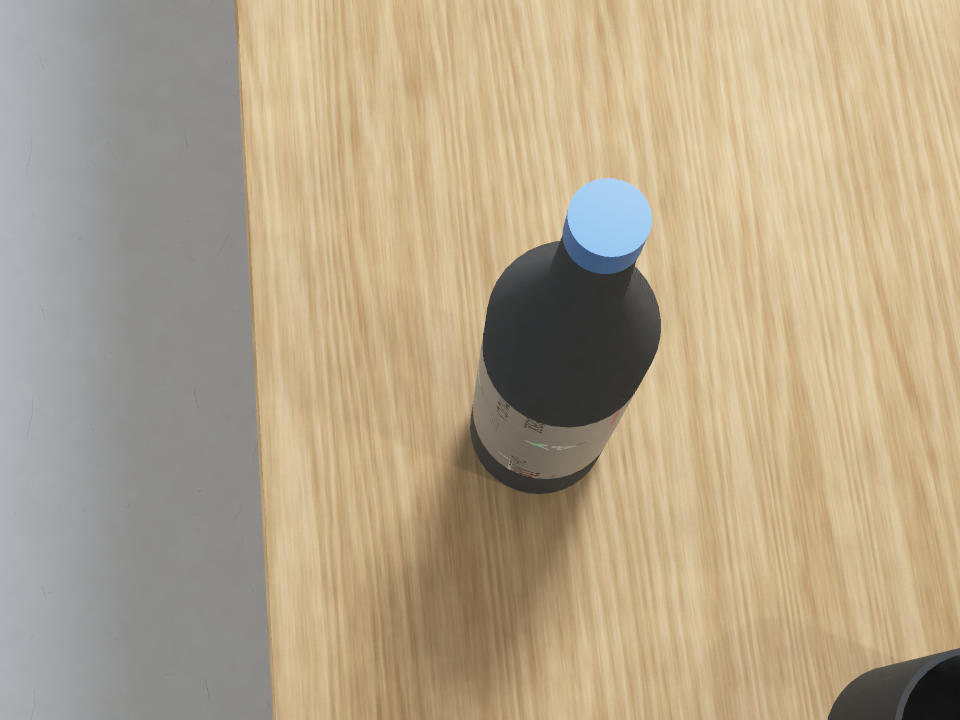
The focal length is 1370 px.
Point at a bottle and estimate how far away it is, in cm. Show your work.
Position in the image: (566, 344)
Edges: (491, 292), (643, 376)
Span in the image = sqrt((643 - 491)^2 + (376 - 292)^2) = 174 px
Real span ≈ 7.4 cm
Depth = focal length * real span / span in the image = 1370 * 7.4 / 174 = 58.3 cm
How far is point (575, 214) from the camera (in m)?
0.482
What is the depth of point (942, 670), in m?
0.710
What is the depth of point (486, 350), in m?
0.604
